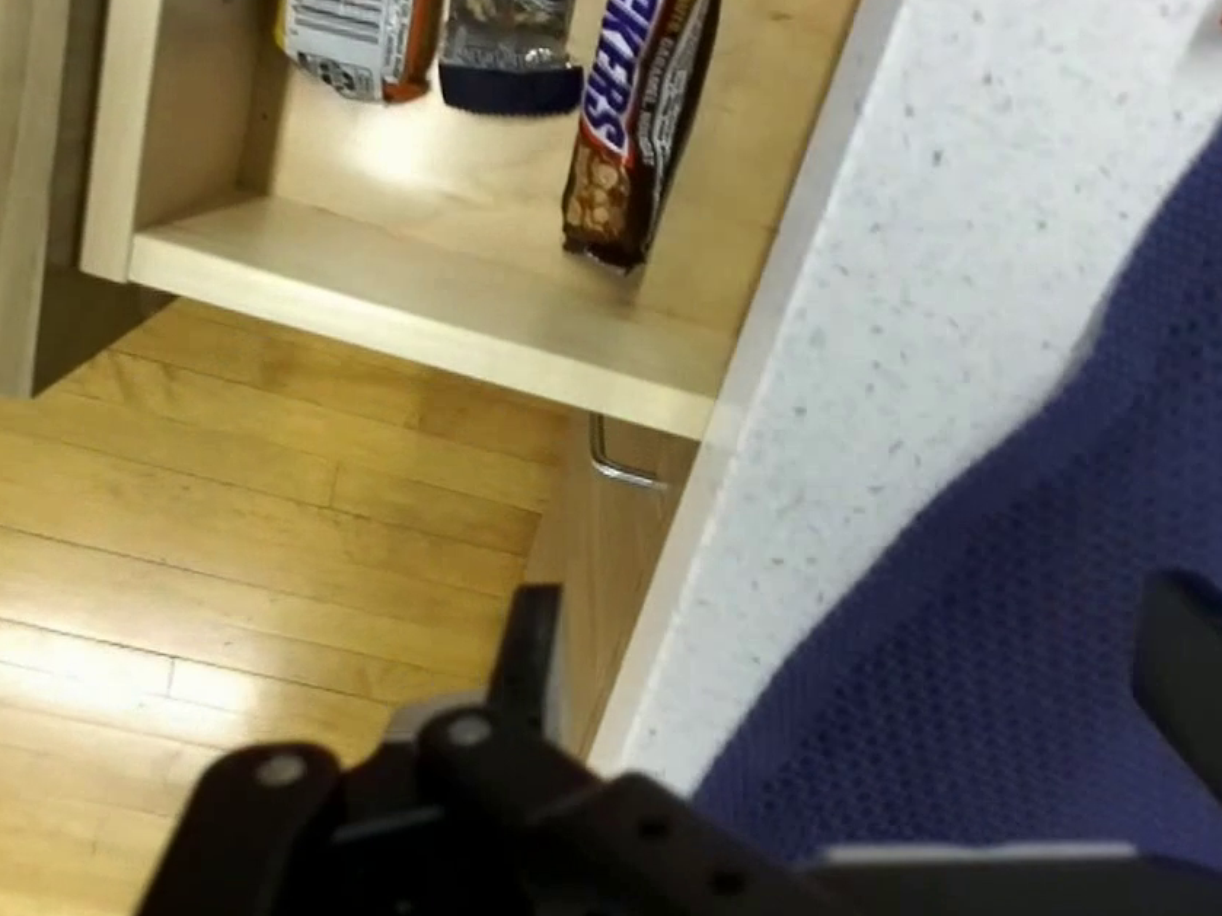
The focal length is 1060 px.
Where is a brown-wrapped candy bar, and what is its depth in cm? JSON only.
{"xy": [647, 69], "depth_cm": 31.3}
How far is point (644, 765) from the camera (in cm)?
26.9
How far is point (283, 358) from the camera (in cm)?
109.4
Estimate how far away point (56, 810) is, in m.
1.30
